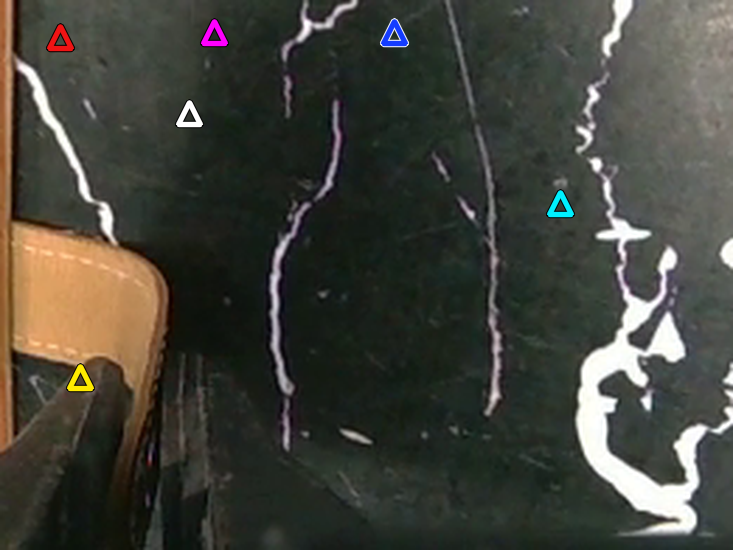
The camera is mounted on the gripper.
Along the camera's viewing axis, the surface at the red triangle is 13.3 centimeters out.
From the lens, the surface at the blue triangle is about 12.7 centimeters away.
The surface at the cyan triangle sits 13.5 centimeters from the camera.
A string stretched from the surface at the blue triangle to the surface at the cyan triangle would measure 2.8 centimeters.
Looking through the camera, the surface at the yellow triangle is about 12.9 centimeters away.
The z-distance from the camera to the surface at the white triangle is 13.5 centimeters.
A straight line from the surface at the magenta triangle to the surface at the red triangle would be 2.0 centimeters long.
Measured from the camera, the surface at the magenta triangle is 12.9 centimeters away.
